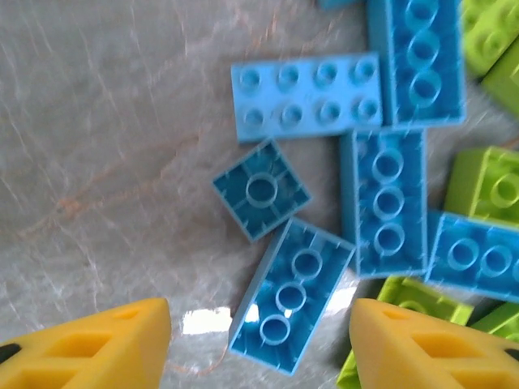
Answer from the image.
To get the blue brick located at 316,96 over to the lime green studded plastic brick located at 408,293, would it have to go right or left in the image?
=> right
Hey, can you tell me if the blue brick located at 316,96 is narrower than 1 cm? (Y/N)
=> N
Should the lime green studded plastic brick located at 408,293 go down or up in the frame in order to reach the blue brick located at 316,96?
=> up
